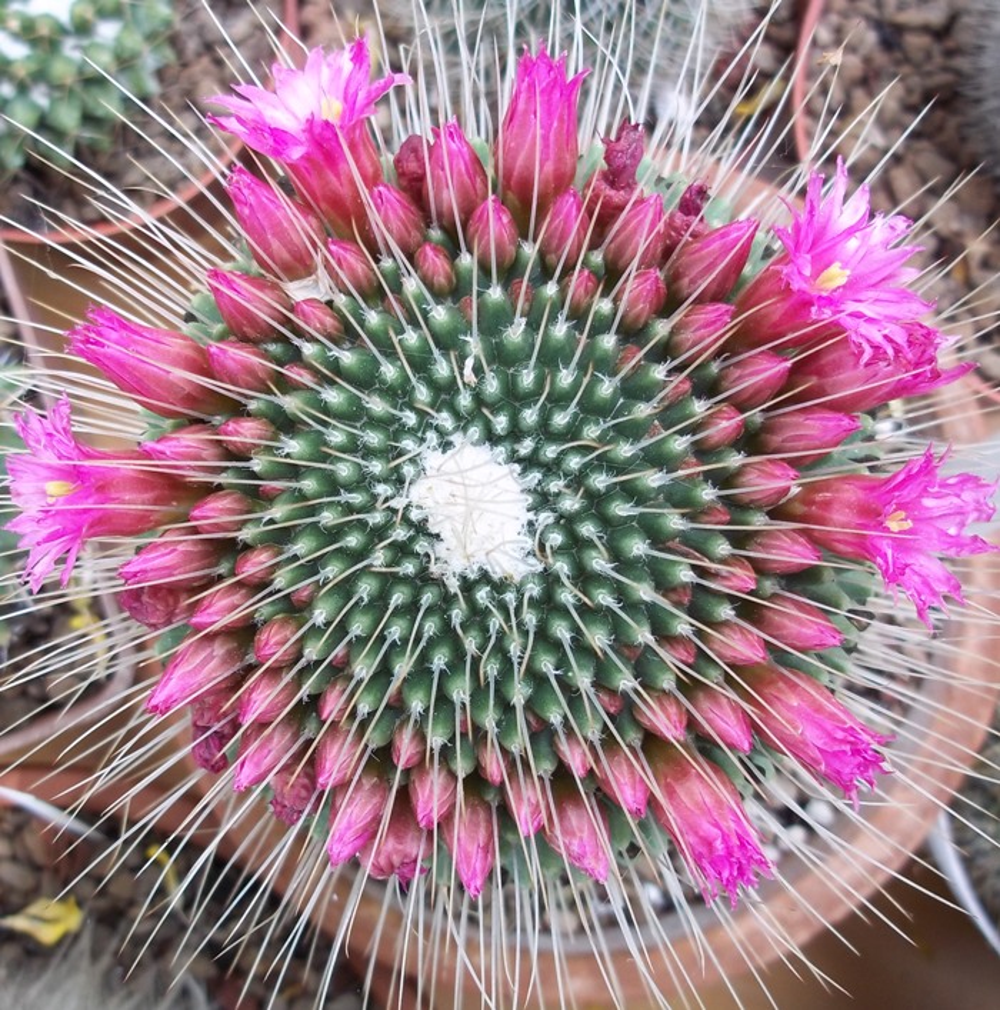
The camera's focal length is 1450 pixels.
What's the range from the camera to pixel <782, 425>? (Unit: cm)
14.3 centimetres
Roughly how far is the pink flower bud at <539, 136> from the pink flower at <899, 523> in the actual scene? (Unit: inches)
2.0 inches
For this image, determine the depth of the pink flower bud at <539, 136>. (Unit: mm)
140 millimetres
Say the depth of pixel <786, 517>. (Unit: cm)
14.5 centimetres
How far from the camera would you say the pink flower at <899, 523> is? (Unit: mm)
136 millimetres
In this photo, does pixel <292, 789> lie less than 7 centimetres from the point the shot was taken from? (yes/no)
No
